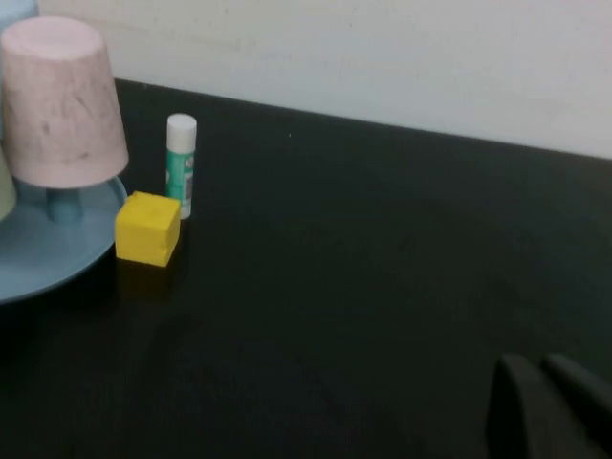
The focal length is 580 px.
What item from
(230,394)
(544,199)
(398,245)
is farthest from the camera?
(544,199)

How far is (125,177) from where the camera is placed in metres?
0.44

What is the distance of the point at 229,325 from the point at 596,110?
1.483ft

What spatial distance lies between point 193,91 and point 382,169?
199mm

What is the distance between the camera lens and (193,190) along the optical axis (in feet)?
1.45

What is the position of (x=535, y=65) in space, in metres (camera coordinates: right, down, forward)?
(0.225, -0.163, 0.553)

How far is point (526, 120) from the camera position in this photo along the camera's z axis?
592mm

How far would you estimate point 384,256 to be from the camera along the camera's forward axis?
427mm

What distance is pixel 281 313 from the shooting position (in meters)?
0.37

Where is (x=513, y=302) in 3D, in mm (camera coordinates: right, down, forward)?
(154, 47, 417)

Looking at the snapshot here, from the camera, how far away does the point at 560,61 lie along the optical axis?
55.1 cm

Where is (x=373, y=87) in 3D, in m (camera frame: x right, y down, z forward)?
(0.073, -0.146, 0.565)

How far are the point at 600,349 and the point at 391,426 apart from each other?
176 mm

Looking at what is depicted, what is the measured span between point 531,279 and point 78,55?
0.34m

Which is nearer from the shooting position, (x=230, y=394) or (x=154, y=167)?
(x=230, y=394)

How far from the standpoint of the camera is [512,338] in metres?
0.39

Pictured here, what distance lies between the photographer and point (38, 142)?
0.31m

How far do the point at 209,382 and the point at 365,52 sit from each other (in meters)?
0.36

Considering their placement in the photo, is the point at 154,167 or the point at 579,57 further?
the point at 579,57

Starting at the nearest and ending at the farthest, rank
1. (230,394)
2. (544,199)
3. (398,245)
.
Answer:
(230,394) → (398,245) → (544,199)

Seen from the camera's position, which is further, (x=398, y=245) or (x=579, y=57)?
(x=579, y=57)

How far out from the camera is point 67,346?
1.041ft

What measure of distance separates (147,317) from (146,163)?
0.16 meters
